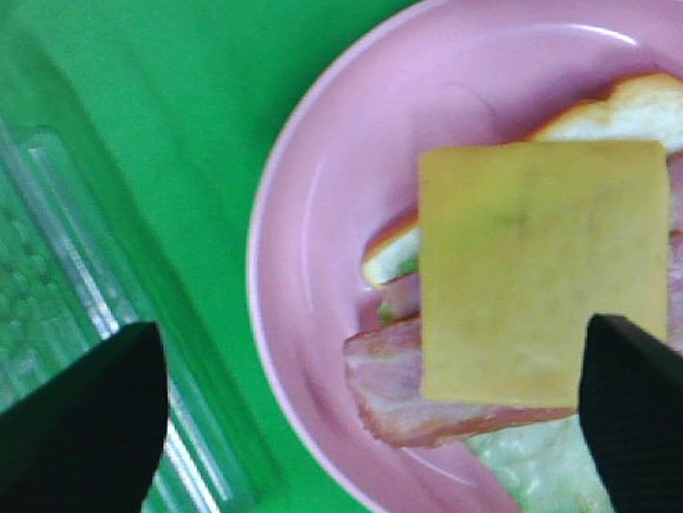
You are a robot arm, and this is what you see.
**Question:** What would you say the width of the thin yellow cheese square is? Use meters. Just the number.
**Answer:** 0.078

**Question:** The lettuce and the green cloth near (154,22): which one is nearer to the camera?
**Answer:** lettuce

